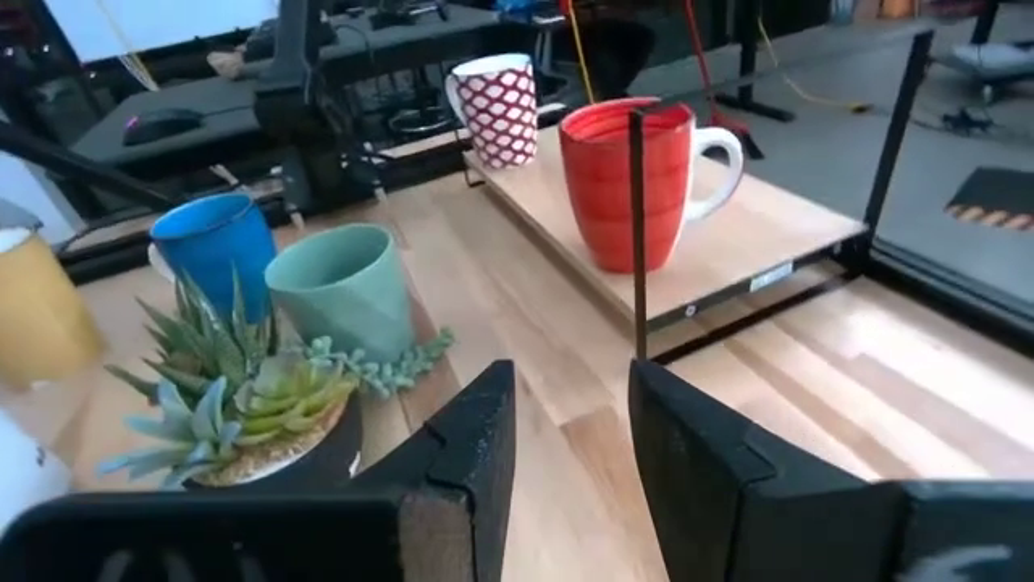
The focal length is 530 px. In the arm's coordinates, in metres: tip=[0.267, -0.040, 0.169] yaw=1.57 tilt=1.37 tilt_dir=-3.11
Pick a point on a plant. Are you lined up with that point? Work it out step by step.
Plant: at (214, 346)
Spot straight below the gripper: below the picture
Offset right in the picture: about -0.195 m
Offset up in the picture: about 0.141 m
Picture right, in the arm's axes = (cos(yaw), sin(yaw)) = (cos(1.57), sin(1.57)) = (0.001, 1.000)
Picture up, in the arm's axes = (-sin(yaw), cos(yaw)) = (-1.000, 0.001)
Move = offset right * picture right + offset up * picture up = -0.195 * (0.001, 1.000) + 0.141 * (-1.000, 0.001) = (-0.141, -0.195) m
Target = tip + move = (0.267, -0.040) + (-0.141, -0.195) = (0.126, -0.235) m
Distance to move = sqrt((-0.141)^2 + (-0.195)^2) = 0.241 m
Lined up (within 0.02 m)? 0.241 >= 0.02, so no
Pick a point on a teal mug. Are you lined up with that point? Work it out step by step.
Teal mug: at (357, 312)
Spot straight below the gripper: below the picture
Offset right in the picture: about -0.140 m
Offset up in the picture: about 0.202 m
Picture right, in the arm's axes = (cos(yaw), sin(yaw)) = (cos(1.57), sin(1.57)) = (0.001, 1.000)
Picture up, in the arm's axes = (-sin(yaw), cos(yaw)) = (-1.000, 0.001)
Move = offset right * picture right + offset up * picture up = -0.140 * (0.001, 1.000) + 0.202 * (-1.000, 0.001) = (-0.202, -0.140) m
Target = tip + move = (0.267, -0.040) + (-0.202, -0.140) = (0.065, -0.180) m
Distance to move = sqrt((-0.202)^2 + (-0.140)^2) = 0.246 m
Lined up (within 0.02 m)? 0.246 >= 0.02, so no
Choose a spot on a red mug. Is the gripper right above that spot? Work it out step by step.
Red mug: at (601, 186)
Spot straight below the gripper: below the picture
Offset right in the picture: about 0.028 m
Offset up in the picture: about 0.232 m
Picture right, in the arm's axes = (cos(yaw), sin(yaw)) = (cos(1.57), sin(1.57)) = (0.001, 1.000)
Picture up, in the arm's axes = (-sin(yaw), cos(yaw)) = (-1.000, 0.001)
Move = offset right * picture right + offset up * picture up = 0.028 * (0.001, 1.000) + 0.232 * (-1.000, 0.001) = (-0.232, 0.028) m
Target = tip + move = (0.267, -0.040) + (-0.232, 0.028) = (0.035, -0.012) m
Distance to move = sqrt((-0.232)^2 + 0.028^2) = 0.234 m
Lined up (within 0.02 m)? 0.234 >= 0.02, so no
